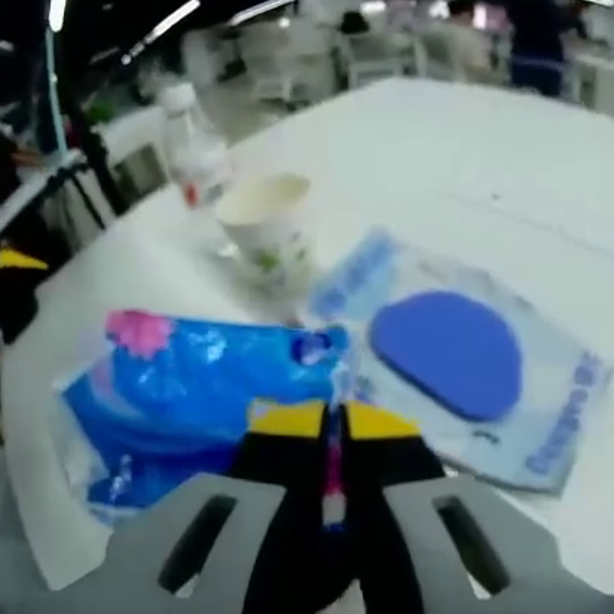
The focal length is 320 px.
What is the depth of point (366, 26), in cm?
207.9
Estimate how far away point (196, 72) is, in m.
3.86
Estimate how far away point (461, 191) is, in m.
0.33
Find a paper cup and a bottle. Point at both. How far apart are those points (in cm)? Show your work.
Paper cup: pixel (260, 208), depth ≈ 25.8 cm
Bottle: pixel (198, 161), depth ≈ 24.9 cm
Offset in the image plane ≈ 7.1 cm
Depth offset = 25.8 − 24.9 = 0.9 cm
Distance = √(offset in the image plane² + depth offset²) = √(7.1² + 0.9²) = 7.2 cm
